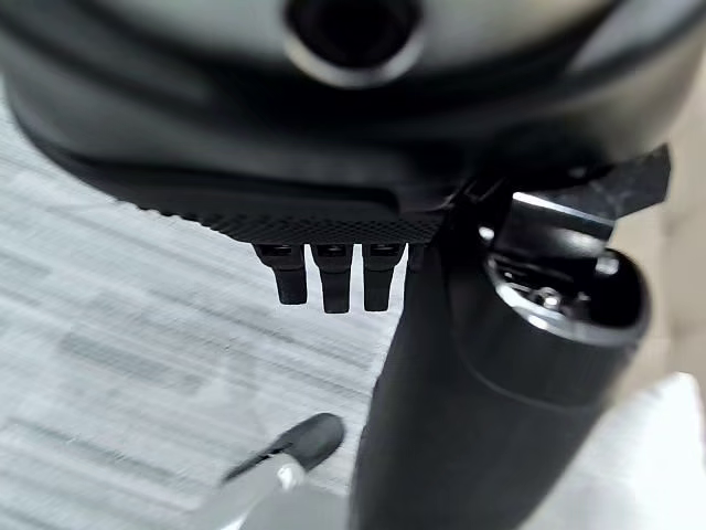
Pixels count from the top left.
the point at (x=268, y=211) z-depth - 7 cm
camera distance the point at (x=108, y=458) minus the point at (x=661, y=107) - 47 cm
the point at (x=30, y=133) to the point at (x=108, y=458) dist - 67 cm
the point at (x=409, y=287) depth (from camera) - 9 cm
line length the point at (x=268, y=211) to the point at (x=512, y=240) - 5 cm
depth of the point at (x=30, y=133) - 6 cm
